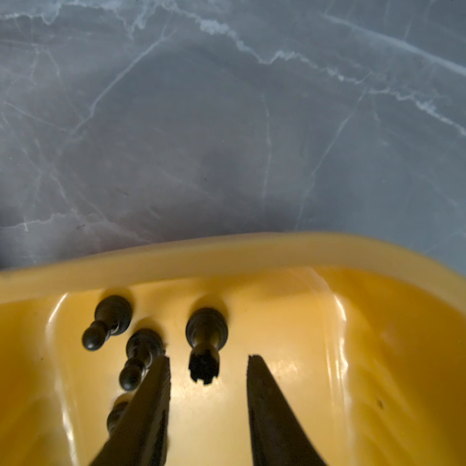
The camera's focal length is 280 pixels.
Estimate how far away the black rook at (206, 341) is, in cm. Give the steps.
Physical span: about 2.9 cm
Opposite edges: (206, 307), (206, 384)
Apparent span = 384 - 307 = 77 px
Depth = focal length * physical span / apparent span = 280 * 2.9 / 77 = 10.5 cm
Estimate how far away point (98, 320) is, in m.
0.104
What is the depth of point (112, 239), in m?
0.121
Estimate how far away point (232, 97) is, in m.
0.112
